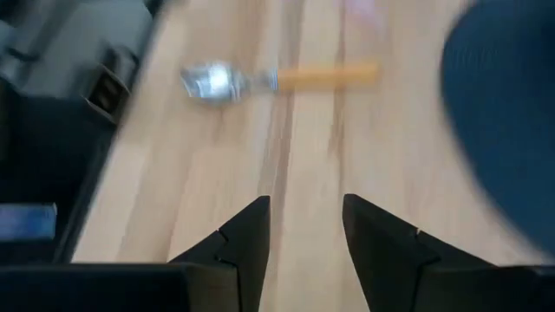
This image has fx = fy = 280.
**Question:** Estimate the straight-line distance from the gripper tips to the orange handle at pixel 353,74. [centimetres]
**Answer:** 19.3

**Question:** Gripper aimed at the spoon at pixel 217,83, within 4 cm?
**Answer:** no

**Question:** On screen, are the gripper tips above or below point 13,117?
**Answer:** below

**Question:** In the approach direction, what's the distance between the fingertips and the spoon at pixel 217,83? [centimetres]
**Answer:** 18.3

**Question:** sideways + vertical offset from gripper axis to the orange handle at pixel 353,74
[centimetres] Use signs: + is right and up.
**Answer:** [5.9, 3.5]

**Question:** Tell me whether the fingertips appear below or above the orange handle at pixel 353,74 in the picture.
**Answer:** below

